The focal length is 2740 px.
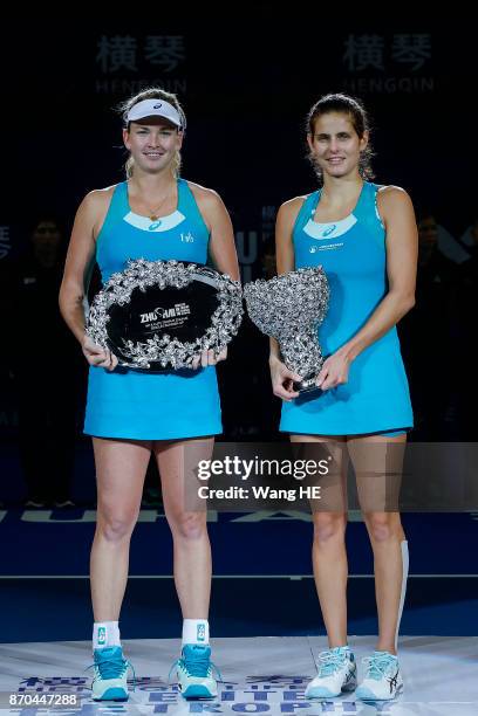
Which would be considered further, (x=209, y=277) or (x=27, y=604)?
(x=27, y=604)

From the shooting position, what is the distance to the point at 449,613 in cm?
1075

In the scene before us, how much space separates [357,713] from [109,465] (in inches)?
42.3

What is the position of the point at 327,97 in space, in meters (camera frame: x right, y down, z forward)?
(0.26, -0.78, 8.19)

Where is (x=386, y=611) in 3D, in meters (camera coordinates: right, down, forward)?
(0.44, 0.77, 8.27)

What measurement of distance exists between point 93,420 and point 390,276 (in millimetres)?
998

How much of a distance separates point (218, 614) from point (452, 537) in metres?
3.99

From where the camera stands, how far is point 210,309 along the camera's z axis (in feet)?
26.5

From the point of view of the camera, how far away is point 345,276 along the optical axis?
8133 mm

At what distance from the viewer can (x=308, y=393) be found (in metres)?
8.19

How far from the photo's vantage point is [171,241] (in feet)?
26.8

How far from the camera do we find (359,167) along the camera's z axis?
8375 mm

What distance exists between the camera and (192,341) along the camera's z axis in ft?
26.4

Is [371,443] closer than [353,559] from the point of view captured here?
Yes

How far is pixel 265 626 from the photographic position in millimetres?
10398

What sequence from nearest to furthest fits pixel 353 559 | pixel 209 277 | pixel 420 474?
1. pixel 209 277
2. pixel 353 559
3. pixel 420 474

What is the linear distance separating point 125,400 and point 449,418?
13.6 m

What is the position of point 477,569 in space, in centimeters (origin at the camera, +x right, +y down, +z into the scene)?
(111, 99, 1277)

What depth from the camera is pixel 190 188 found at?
833 centimetres

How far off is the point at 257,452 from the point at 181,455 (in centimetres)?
24

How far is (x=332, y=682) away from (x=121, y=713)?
2.31 ft

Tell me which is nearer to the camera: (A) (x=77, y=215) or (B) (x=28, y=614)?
(A) (x=77, y=215)

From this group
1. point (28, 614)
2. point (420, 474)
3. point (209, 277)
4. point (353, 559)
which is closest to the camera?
point (209, 277)
